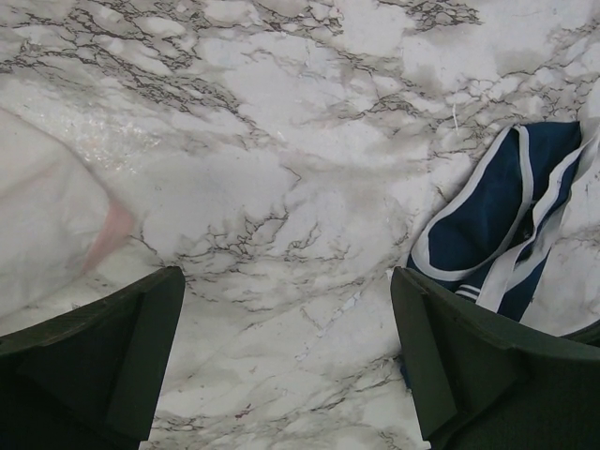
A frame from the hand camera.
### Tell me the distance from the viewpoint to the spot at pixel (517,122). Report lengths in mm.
316

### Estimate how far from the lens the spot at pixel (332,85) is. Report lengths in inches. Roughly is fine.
10

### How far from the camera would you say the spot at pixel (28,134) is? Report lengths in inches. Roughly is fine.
8

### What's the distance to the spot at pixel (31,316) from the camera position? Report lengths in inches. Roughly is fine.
8

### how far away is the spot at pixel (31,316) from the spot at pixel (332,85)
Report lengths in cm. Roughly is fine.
24

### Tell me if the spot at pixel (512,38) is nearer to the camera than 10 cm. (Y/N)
N

